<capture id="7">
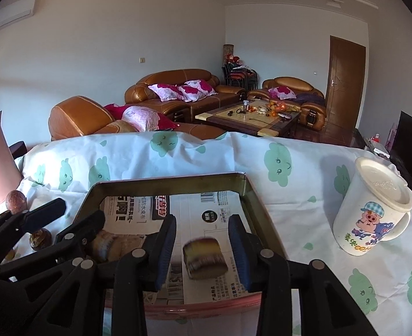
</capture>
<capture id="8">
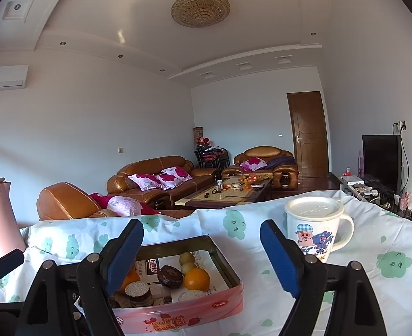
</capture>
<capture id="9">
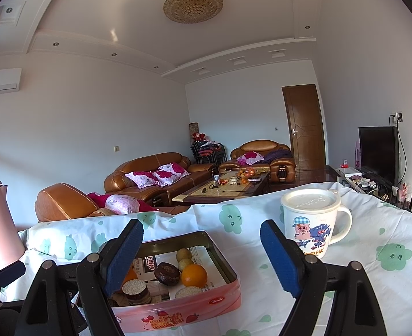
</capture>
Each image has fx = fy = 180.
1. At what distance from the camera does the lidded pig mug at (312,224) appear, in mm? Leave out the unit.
197
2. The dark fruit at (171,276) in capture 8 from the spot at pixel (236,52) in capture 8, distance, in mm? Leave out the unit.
3935
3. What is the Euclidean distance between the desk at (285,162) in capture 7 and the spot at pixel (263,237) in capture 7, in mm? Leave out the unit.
122
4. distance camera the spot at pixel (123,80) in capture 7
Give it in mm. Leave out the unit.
2200
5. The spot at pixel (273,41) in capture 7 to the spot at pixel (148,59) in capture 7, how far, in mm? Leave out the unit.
2894
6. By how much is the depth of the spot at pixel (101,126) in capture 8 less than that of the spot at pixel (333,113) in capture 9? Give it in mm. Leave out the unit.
415
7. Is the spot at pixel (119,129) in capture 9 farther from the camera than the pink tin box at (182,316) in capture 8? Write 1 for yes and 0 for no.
1
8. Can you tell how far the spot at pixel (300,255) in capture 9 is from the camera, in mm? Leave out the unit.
74
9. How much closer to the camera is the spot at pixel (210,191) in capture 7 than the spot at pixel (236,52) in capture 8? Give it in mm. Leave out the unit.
2871
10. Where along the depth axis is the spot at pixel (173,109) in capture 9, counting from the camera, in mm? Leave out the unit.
4250
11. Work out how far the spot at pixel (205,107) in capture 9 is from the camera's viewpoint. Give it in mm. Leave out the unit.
4671
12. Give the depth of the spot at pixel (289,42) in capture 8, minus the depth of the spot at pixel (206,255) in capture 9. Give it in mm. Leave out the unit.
2263
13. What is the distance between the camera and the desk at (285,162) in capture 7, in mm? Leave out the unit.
240
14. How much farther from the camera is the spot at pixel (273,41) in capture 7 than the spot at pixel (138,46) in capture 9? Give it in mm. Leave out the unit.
713
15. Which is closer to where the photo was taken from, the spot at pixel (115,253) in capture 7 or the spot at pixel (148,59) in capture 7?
spot at pixel (115,253) in capture 7
